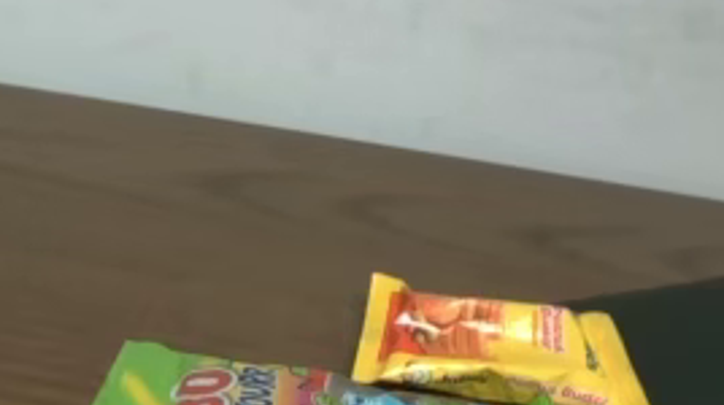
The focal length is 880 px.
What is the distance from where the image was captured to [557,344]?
15.65 inches

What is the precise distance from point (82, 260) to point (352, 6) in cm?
25.6

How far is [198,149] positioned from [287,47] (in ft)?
0.307

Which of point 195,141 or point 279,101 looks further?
point 279,101

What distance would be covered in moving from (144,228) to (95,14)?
0.621 feet

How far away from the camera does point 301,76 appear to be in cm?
60.3

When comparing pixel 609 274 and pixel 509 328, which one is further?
pixel 609 274

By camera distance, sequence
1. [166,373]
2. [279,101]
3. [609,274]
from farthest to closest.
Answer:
[279,101] > [609,274] > [166,373]

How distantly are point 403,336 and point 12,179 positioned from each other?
9.81 inches

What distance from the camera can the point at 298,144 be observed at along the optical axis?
1.971ft

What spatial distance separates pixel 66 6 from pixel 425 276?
303 millimetres

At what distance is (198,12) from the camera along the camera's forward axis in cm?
58.0

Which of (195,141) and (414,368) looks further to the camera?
(195,141)

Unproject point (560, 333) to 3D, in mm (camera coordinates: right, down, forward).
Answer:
(88, 59, 404)

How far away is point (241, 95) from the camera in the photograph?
0.608 metres

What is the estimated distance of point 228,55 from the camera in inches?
23.39

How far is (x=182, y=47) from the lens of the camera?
590 mm

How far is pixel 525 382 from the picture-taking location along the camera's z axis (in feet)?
1.228

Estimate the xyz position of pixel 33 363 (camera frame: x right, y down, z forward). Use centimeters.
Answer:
(-13.8, 6.7, 35.3)

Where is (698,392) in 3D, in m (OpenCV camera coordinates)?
(0.152, 0.088, 0.414)

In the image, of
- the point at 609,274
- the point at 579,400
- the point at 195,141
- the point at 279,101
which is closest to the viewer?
the point at 579,400

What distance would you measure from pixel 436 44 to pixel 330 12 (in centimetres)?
7.3

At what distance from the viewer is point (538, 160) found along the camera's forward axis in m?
0.636
